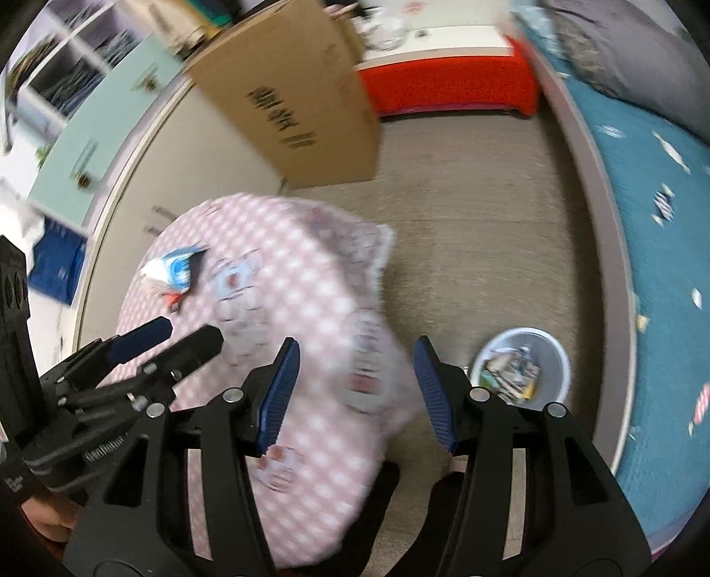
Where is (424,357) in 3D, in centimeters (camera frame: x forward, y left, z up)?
(10.5, -2.7, -3.4)

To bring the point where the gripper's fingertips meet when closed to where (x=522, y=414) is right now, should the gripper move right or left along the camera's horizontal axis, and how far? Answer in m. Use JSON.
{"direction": "right", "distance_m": 0.052}

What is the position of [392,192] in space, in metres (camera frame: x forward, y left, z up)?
(1.114, -0.148, 0.341)

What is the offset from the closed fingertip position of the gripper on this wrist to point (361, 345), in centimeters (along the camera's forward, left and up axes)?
(9.6, -0.2, -2.4)

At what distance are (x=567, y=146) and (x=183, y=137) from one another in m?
1.573

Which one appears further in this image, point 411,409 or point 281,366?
point 411,409

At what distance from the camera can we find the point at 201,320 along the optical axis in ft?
0.991

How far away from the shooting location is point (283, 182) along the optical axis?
4.255 ft

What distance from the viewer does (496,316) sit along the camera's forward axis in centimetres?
81.2

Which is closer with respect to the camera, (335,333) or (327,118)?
(335,333)

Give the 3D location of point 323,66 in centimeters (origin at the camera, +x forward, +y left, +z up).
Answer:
(68.8, 10.8, 66.0)

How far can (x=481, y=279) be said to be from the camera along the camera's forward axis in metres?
0.872

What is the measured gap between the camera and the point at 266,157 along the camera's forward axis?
43.61 inches

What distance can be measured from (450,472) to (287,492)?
76.0 cm

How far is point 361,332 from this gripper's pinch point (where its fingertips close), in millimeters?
104

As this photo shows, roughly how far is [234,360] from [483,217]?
3.141ft

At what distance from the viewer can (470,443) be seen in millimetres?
62

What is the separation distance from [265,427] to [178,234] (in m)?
0.443

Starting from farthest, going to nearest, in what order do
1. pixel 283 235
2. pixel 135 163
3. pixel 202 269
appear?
pixel 135 163 > pixel 202 269 > pixel 283 235

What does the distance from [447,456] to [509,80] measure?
1.459m

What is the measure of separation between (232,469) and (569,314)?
1.000m

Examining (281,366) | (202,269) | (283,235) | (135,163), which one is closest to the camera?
(281,366)

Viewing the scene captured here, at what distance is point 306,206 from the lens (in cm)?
36.0

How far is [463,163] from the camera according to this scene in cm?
104.3

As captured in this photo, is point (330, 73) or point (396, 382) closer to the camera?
point (396, 382)

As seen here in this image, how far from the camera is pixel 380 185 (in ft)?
3.766

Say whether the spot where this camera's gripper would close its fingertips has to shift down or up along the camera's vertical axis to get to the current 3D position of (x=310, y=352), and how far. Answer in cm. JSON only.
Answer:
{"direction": "down", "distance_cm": 3.4}
